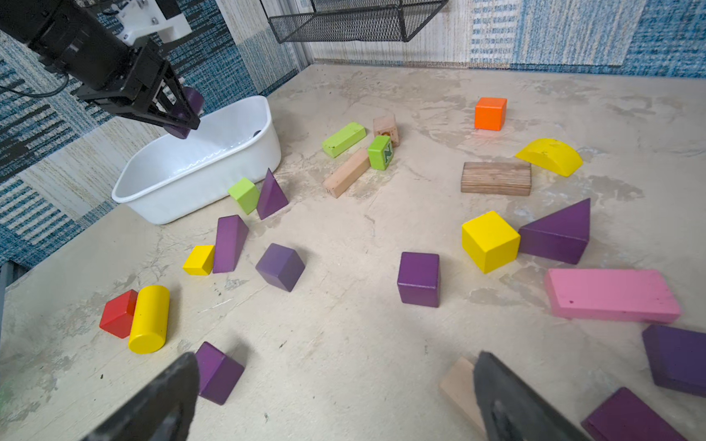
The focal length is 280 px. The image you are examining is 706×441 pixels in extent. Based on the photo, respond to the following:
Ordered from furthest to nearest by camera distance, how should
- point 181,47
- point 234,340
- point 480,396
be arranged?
point 181,47 > point 234,340 > point 480,396

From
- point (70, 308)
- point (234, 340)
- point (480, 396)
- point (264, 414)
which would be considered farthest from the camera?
point (70, 308)

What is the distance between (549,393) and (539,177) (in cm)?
18.6

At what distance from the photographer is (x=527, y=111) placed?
1.169ft

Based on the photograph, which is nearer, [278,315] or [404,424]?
[404,424]

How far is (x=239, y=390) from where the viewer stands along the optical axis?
22.7 centimetres

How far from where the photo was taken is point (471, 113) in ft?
1.255

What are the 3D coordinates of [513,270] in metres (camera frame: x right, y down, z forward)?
(0.129, 0.038, 0.235)

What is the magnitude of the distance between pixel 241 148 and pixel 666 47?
1.721ft

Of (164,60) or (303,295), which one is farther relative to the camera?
(164,60)

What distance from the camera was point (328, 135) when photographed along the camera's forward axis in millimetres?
447

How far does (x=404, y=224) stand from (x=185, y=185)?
0.960ft

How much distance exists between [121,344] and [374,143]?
35.2 cm

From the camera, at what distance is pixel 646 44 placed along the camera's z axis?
35.3 centimetres

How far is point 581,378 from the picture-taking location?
18.2 centimetres

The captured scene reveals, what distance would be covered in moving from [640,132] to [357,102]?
1.187 ft

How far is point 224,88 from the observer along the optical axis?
24.84 inches

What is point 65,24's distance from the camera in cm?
22.8

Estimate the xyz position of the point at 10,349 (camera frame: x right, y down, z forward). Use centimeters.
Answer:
(-42.4, 14.8, 32.4)

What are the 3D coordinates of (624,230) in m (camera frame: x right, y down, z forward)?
(0.214, 0.007, 0.234)

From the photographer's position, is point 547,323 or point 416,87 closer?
point 547,323

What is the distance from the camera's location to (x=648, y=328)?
7.16 inches

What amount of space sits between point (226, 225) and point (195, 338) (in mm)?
121
